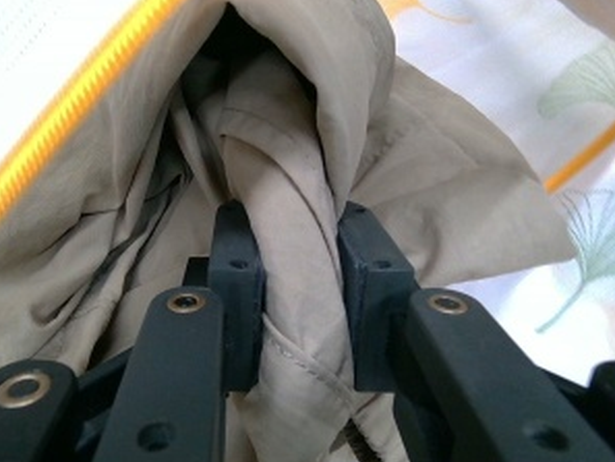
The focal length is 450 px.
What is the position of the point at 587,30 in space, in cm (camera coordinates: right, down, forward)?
(15.2, -11.0, 26.4)

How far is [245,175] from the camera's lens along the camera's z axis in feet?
0.294

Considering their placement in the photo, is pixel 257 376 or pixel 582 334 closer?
pixel 257 376

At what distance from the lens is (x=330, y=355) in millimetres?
79

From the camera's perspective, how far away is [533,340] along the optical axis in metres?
0.176

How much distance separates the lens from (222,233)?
8.8 centimetres

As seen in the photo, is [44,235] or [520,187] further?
[520,187]

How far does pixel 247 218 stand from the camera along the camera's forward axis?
9.5 cm

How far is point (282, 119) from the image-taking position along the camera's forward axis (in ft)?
0.296

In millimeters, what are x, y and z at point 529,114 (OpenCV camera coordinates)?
(103, -55, 224)

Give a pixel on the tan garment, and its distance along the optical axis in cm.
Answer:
(444, 183), 13.1 cm

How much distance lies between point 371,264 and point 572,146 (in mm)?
185

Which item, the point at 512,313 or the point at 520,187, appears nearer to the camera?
the point at 520,187

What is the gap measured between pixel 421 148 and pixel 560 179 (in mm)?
111

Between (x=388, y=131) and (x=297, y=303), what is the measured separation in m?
0.076

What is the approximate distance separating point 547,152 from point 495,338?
0.586ft

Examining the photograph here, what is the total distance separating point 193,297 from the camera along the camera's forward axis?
0.072 meters

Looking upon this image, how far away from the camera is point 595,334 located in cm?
18.3
